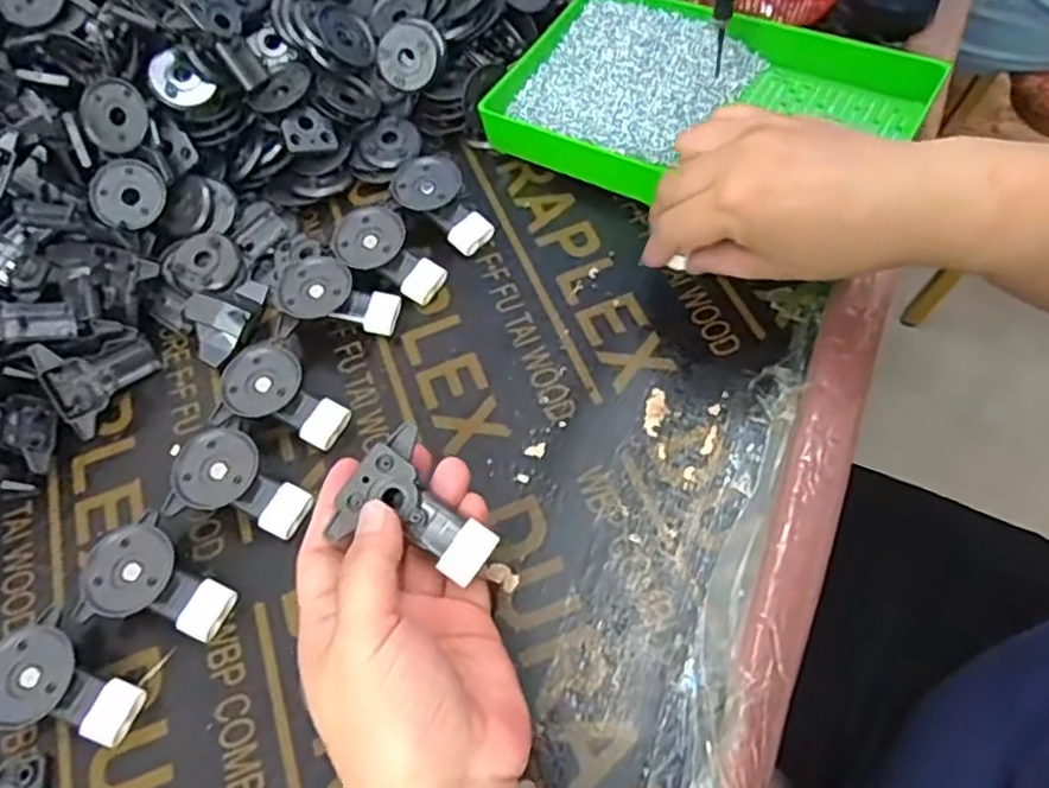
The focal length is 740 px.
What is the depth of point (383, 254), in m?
0.44
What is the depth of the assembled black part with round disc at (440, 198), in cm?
46.9
